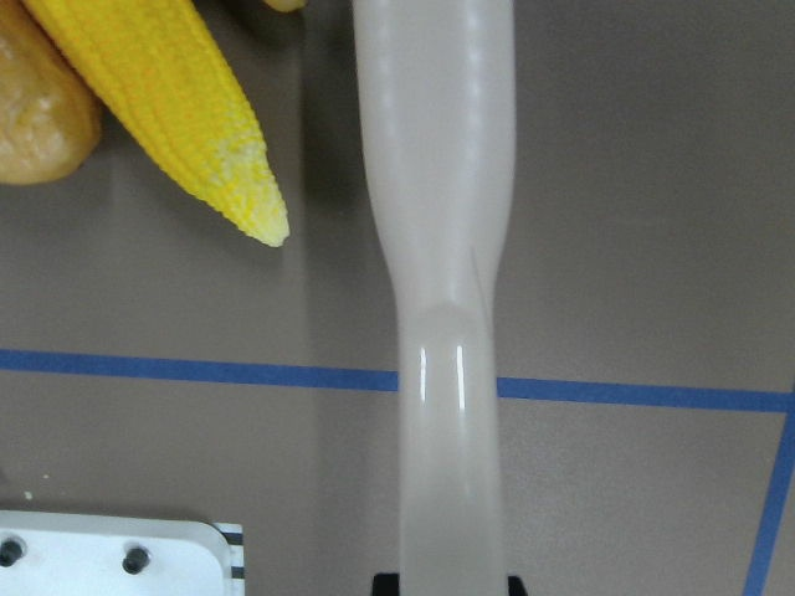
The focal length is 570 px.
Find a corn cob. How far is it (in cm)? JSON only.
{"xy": [147, 55], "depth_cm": 19.2}
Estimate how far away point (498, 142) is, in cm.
12.3
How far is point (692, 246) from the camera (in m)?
0.250
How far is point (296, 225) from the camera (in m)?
0.249
